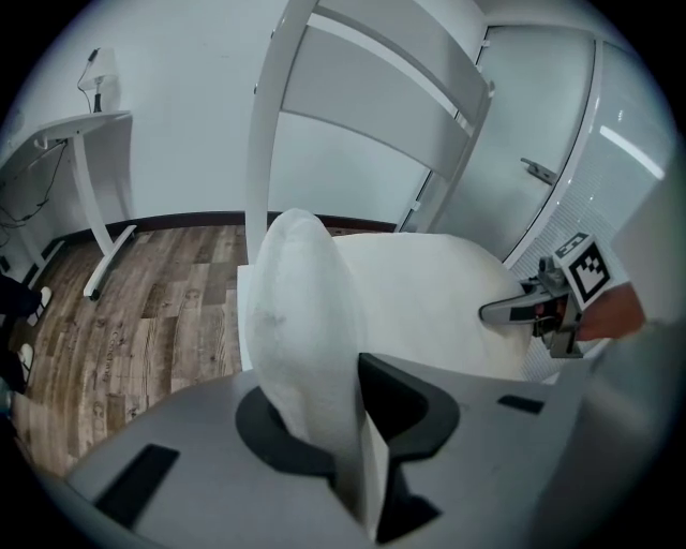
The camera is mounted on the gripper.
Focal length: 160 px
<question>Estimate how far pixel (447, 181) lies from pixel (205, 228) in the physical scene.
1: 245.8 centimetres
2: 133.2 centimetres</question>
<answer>2: 133.2 centimetres</answer>
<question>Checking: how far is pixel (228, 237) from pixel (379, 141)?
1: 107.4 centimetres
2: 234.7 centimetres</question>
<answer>1: 107.4 centimetres</answer>
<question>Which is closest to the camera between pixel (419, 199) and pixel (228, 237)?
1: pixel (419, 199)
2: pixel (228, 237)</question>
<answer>2: pixel (228, 237)</answer>
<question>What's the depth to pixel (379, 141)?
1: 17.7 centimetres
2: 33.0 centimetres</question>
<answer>1: 17.7 centimetres</answer>
